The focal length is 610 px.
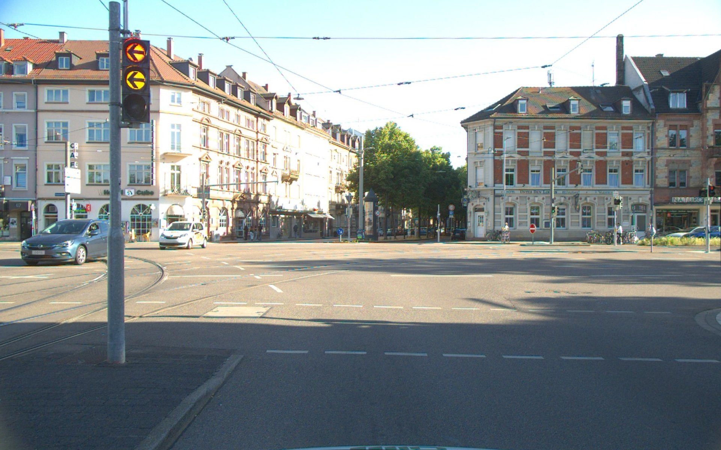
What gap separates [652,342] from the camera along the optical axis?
804 centimetres

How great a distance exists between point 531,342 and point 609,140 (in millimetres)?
55493

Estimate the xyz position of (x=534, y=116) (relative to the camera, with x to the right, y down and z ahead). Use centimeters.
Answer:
(1597, -948, 5753)

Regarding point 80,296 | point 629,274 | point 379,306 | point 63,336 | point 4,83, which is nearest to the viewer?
point 63,336

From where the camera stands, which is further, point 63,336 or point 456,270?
point 456,270

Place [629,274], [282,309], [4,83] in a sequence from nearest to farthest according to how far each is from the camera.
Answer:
1. [282,309]
2. [629,274]
3. [4,83]

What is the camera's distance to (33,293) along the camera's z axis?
1222 centimetres

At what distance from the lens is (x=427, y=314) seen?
986cm

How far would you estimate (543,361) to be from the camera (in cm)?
672

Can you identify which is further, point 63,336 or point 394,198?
point 394,198

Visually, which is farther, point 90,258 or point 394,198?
point 394,198

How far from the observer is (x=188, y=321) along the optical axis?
28.2ft

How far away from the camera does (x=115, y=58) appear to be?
616cm

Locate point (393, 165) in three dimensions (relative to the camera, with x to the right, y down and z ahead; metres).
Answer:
(3.05, -6.08, 69.03)

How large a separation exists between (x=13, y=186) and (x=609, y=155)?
2222 inches

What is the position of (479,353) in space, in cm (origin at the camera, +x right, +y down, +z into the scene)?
(134, 149, 717)

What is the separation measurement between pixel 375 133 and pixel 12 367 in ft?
216

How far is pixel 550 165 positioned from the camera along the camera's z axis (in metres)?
58.1

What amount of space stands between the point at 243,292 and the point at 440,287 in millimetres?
4480

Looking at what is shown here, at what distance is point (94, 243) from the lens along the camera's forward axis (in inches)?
808

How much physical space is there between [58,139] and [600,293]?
2213 inches

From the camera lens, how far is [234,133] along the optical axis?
67586mm

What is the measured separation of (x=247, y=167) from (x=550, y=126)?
112 ft
